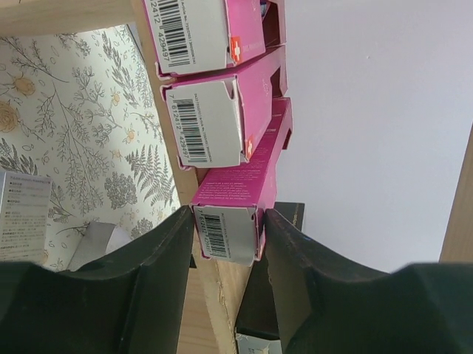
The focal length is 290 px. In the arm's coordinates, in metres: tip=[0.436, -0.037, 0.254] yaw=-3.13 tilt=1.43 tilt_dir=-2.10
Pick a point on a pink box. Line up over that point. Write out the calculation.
Pink box: pixel (235, 188)
Going straight down, the gripper lands: left of the image
Gap right in the image ≈ -0.011 m (as if seen from straight overhead; perspective puts the point's pixel right of the landing spot)
Gap up in the image ≈ 0.012 m
Image right, in the arm's axes = (cos(yaw), sin(yaw)) = (cos(-3.13), sin(-3.13)) = (-1.000, -0.012)
Image up, in the arm's axes = (-sin(yaw), cos(yaw)) = (0.012, -1.000)
Move = gap right × image right + gap up × image up = -0.011 × (-1.000, -0.012) + 0.012 × (0.012, -1.000) = (0.011, -0.012) m
Target = tip + move = (0.436, -0.037) + (0.011, -0.012) = (0.447, -0.049) m
Length of the move = √(0.011² + (-0.012)²) = 0.016 m
Lined up before the move (within 0.02 m)? 0.016 < 0.02, so yes
